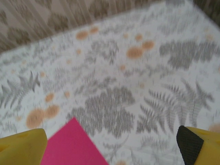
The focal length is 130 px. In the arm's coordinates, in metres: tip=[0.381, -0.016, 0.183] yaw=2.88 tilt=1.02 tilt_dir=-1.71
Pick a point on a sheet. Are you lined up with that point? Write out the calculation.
Sheet: at (72, 146)
Going straight down, the gripper lands at: (131, 153)
Offset right in the image ≈ -0.113 m
Offset up in the image ≈ 0.015 m
Image right, in the arm's axes = (cos(yaw), sin(yaw)) = (cos(2.88), sin(2.88)) = (-0.966, 0.259)
Image up, in the arm's axes = (-sin(yaw), cos(yaw)) = (-0.259, -0.966)
Move = offset right × image right + offset up × image up = -0.113 × (-0.966, 0.259) + 0.015 × (-0.259, -0.966) = (0.105, -0.044) m
Target = tip + move = (0.381, -0.016) + (0.105, -0.044) = (0.486, -0.060) m
Length of the move = √(0.105² + (-0.044)²) = 0.114 m
Lined up (within 0.02 m)? 0.114 ≥ 0.02, so no
